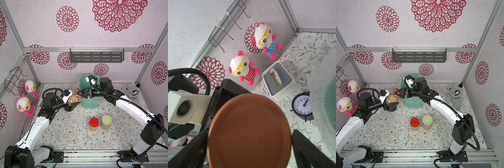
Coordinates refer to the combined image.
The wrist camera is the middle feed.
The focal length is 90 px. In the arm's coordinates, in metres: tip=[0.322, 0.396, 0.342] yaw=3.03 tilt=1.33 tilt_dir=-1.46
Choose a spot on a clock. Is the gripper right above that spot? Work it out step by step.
Clock: pixel (304, 105)
Spot straight below the gripper: (250, 135)
Error right in the picture ≈ 0.012 m
Error up in the picture ≈ 0.160 m
Picture right, in the arm's axes = (cos(yaw), sin(yaw)) = (cos(3.03), sin(3.03)) = (-0.994, 0.111)
Picture up, in the arm's axes = (-sin(yaw), cos(yaw)) = (-0.111, -0.994)
Move = error right × picture right + error up × picture up = 0.012 × (-0.994, 0.111) + 0.160 × (-0.111, -0.994) = (-0.030, -0.158) m
New position = tip + move = (0.322, 0.396) + (-0.030, -0.158) = (0.292, 0.238) m
Length of the move = √((-0.030)² + (-0.158)²) = 0.161 m
Lined up (within 0.02 m)? 0.161 ≥ 0.02, so no
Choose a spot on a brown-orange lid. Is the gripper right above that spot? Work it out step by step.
Brown-orange lid: pixel (249, 131)
Spot straight below the gripper: (250, 135)
Error right in the picture ≈ 0.010 m
Error up in the picture ≈ -0.001 m
Picture right, in the arm's axes = (cos(yaw), sin(yaw)) = (cos(3.03), sin(3.03)) = (-0.994, 0.111)
Picture up, in the arm's axes = (-sin(yaw), cos(yaw)) = (-0.111, -0.994)
Move = error right × picture right + error up × picture up = 0.010 × (-0.994, 0.111) + (-0.001) × (-0.111, -0.994) = (-0.010, 0.002) m
New position = tip + move = (0.322, 0.396) + (-0.010, 0.002) = (0.312, 0.398) m
Length of the move = √((-0.010)² + 0.002²) = 0.010 m
Lined up (within 0.02 m)? 0.010 < 0.02, so yes
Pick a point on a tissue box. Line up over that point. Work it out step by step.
Tissue box: pixel (279, 81)
Spot straight below the gripper: (250, 135)
Error right in the picture ≈ -0.041 m (measured parallel to the ground, though from here the point appears right of the landing spot)
Error up in the picture ≈ 0.292 m
Picture right, in the arm's axes = (cos(yaw), sin(yaw)) = (cos(3.03), sin(3.03)) = (-0.994, 0.111)
Picture up, in the arm's axes = (-sin(yaw), cos(yaw)) = (-0.111, -0.994)
Move = error right × picture right + error up × picture up = -0.041 × (-0.994, 0.111) + 0.292 × (-0.111, -0.994) = (0.008, -0.295) m
New position = tip + move = (0.322, 0.396) + (0.008, -0.295) = (0.330, 0.101) m
Length of the move = √(0.008² + (-0.295)²) = 0.295 m
Lined up before moving (within 0.02 m)? 0.295 ≥ 0.02, so no
